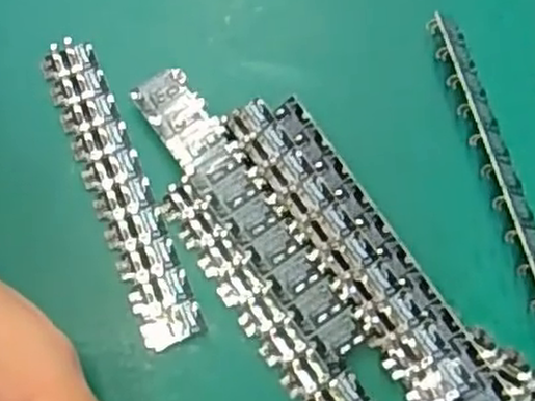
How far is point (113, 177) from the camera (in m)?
0.25
